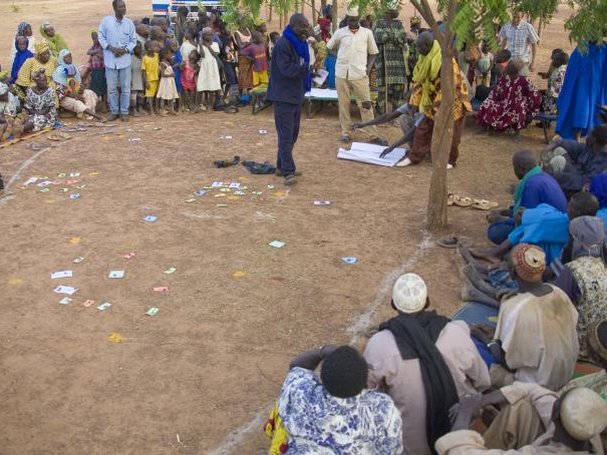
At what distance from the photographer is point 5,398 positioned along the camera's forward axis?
5191 millimetres

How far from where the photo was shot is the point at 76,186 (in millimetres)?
9597

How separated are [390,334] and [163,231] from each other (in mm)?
4633

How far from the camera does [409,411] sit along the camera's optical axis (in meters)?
3.90

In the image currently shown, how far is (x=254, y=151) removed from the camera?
1122 centimetres

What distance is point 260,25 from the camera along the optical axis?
14.7 meters

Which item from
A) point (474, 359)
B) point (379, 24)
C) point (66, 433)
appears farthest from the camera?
point (379, 24)

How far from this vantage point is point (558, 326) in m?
4.46

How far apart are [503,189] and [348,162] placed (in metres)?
2.31

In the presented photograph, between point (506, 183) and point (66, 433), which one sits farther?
point (506, 183)

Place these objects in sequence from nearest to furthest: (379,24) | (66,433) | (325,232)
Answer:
(66,433) → (325,232) → (379,24)

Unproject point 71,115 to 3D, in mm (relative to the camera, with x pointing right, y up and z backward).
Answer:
(-4456, 2151, -13468)

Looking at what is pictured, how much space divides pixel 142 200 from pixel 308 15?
21608mm

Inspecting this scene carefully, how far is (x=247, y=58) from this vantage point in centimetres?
1392

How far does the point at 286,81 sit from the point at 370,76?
440 centimetres

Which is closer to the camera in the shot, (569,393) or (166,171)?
(569,393)

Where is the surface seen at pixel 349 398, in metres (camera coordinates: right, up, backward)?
(0.21, -0.78, -3.25)

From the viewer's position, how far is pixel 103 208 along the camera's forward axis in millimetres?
8757

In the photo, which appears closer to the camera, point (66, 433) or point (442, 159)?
point (66, 433)

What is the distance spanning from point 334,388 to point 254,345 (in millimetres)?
2719

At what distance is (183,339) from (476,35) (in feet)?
14.7

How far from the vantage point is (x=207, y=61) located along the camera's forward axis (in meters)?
13.6

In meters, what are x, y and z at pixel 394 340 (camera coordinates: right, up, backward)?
(0.51, -0.63, -3.96)
